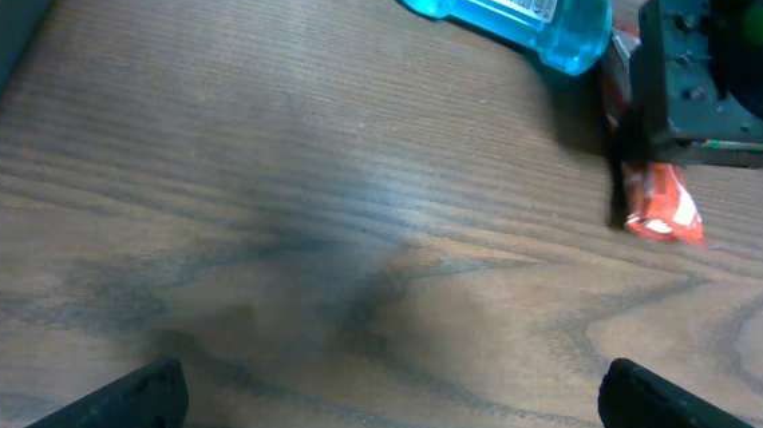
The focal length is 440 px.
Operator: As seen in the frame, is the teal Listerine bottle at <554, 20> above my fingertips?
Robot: yes
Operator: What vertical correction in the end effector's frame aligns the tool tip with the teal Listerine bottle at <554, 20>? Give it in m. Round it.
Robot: 0.07 m up
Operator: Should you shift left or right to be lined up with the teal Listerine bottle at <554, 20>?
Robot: right
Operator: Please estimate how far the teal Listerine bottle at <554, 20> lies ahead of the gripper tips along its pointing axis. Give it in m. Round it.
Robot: 0.21 m
